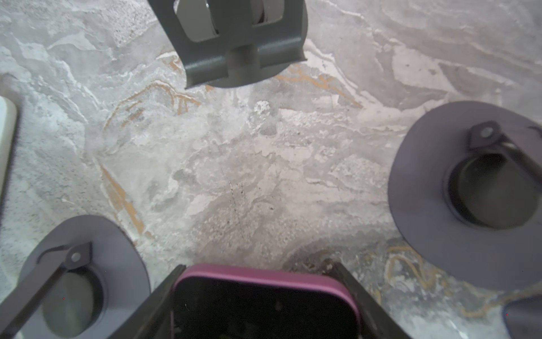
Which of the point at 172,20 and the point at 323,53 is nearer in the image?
the point at 172,20

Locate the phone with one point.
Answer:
(264, 305)

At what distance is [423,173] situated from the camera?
0.319 ft

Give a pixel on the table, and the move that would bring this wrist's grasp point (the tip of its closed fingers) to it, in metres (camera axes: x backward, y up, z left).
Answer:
(234, 176), offset (-0.015, 0.045, 0.012)

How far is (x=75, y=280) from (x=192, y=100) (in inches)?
4.56

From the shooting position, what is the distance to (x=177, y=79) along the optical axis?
120 millimetres

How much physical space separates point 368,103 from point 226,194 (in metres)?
0.093

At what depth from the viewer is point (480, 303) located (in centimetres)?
8.9

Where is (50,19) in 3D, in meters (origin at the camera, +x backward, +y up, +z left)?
(-0.138, 0.101, 0.151)

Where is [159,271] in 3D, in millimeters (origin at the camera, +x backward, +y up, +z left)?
(-108, -56, 56)

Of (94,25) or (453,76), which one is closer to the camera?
(453,76)

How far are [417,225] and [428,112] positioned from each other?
0.183ft

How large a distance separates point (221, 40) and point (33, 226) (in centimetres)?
15.9

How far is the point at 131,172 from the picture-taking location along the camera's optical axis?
117 millimetres

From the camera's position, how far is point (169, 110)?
0.389ft

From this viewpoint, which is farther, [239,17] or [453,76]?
[453,76]

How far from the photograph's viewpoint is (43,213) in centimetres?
12.0

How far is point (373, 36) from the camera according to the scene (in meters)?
0.109

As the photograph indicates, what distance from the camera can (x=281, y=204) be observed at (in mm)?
104
